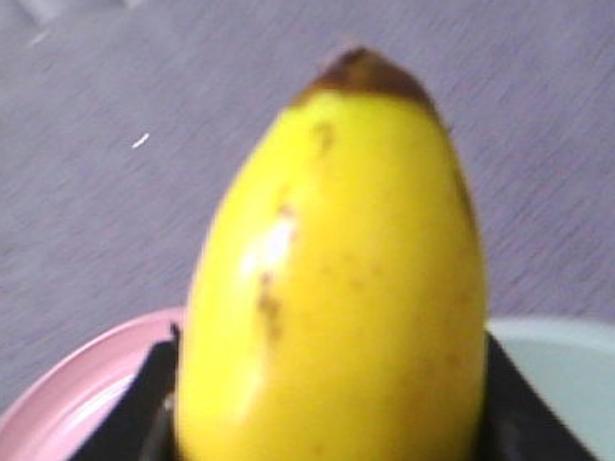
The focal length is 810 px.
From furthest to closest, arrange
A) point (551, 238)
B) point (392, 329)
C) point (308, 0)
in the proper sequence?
1. point (308, 0)
2. point (551, 238)
3. point (392, 329)

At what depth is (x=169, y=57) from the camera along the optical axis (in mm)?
702

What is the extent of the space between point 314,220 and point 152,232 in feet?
1.539

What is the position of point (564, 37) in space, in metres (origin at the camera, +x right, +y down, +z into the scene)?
(0.148, -0.111, 0.463)

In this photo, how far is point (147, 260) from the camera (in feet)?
1.701

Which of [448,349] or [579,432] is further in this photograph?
[579,432]

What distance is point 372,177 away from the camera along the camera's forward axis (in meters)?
0.080

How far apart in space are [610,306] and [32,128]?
57.0 cm

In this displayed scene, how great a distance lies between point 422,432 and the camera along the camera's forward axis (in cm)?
7.9

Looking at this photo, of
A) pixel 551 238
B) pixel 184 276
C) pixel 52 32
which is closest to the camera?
pixel 551 238

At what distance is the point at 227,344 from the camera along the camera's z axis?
81 mm

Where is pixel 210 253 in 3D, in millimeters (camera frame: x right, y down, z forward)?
(-11, 2, 88)

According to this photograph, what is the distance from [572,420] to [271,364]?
0.610ft

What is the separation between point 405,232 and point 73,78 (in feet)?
2.452

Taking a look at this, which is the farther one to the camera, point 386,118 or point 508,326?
point 508,326

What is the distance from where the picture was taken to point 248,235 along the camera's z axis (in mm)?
82

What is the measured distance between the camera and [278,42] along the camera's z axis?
0.624 m

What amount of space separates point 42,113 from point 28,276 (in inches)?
9.36

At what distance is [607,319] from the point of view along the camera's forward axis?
336mm

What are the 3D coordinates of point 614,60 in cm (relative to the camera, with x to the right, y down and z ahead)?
(16.3, -9.1, 43.2)

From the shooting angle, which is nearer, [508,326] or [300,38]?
[508,326]

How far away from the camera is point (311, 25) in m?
0.614

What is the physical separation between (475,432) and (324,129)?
3.5 centimetres
